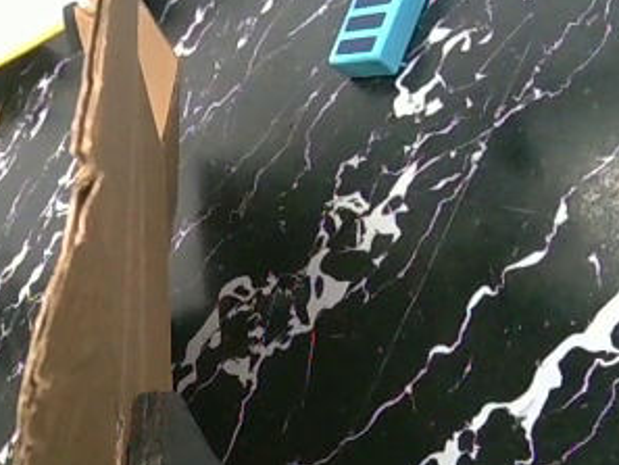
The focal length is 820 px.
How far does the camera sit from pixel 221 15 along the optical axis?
471 mm

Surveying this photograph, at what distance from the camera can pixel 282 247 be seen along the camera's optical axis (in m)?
0.360

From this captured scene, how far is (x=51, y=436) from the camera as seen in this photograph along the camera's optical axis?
0.081 metres

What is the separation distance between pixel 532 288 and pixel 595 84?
2.81 inches

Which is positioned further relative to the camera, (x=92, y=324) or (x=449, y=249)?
(x=449, y=249)

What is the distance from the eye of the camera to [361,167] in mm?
347

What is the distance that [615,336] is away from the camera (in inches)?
9.83

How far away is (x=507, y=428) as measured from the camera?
10.18 inches

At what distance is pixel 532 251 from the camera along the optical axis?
28.0cm

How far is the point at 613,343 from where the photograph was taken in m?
0.249

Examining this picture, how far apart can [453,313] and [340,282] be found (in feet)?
0.179

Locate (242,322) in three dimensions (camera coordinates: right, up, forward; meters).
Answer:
(-0.029, -0.039, 0.356)

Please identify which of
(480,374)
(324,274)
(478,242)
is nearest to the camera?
(480,374)

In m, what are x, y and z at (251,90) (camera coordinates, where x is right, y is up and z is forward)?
(-0.030, 0.071, 0.423)

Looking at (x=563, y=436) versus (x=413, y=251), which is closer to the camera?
(x=563, y=436)

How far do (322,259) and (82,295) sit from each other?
0.251 m
